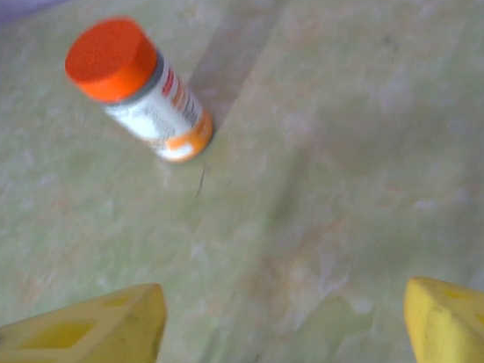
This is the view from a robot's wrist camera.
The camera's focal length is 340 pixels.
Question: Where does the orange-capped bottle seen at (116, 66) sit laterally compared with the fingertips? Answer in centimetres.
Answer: Left by 9.4 centimetres.

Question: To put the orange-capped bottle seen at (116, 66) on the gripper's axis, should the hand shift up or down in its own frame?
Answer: Up.

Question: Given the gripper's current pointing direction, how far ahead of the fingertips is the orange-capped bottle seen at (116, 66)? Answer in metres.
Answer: About 0.129 metres.

